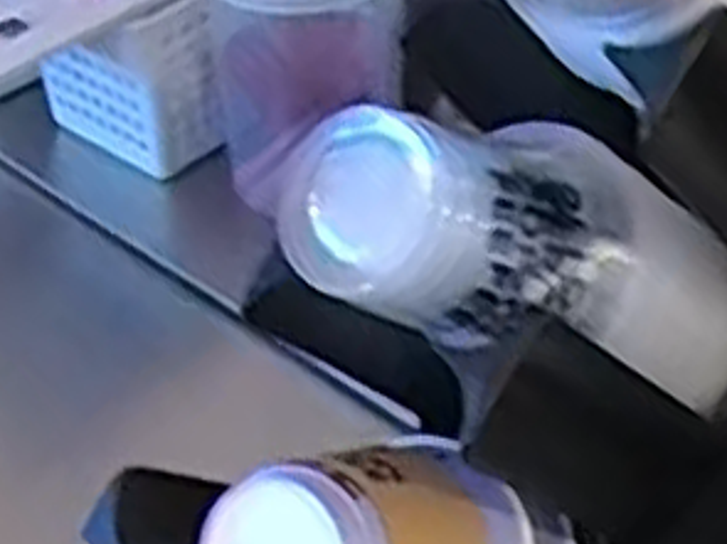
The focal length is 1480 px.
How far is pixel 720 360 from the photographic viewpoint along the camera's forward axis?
579mm

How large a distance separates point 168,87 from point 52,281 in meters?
0.251

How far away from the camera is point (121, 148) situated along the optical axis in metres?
0.935

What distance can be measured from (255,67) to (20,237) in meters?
0.260

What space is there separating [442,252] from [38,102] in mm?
635

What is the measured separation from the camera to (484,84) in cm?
53.5

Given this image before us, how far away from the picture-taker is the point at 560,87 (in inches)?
21.05

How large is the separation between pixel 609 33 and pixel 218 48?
0.457 m

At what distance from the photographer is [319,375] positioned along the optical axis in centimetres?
105.2

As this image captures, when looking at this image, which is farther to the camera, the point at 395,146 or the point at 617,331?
the point at 617,331

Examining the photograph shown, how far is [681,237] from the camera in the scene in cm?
52.2

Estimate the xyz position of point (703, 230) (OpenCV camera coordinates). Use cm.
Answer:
(11.8, -1.5, 52.7)

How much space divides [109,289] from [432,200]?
2.213ft

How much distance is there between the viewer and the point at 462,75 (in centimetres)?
53.2

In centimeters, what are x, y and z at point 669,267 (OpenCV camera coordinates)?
(10.6, -0.2, 52.4)

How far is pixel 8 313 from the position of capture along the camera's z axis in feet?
3.687

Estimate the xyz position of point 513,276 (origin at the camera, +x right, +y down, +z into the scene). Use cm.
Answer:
(4.7, 0.1, 47.0)

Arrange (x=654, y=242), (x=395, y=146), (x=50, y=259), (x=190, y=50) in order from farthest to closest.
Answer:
(x=50, y=259)
(x=190, y=50)
(x=654, y=242)
(x=395, y=146)

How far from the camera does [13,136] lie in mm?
1029

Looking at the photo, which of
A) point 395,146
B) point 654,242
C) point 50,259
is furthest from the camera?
point 50,259

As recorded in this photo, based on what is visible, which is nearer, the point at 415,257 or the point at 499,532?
the point at 415,257

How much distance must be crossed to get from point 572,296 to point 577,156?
5.5 cm

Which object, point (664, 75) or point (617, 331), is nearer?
point (664, 75)
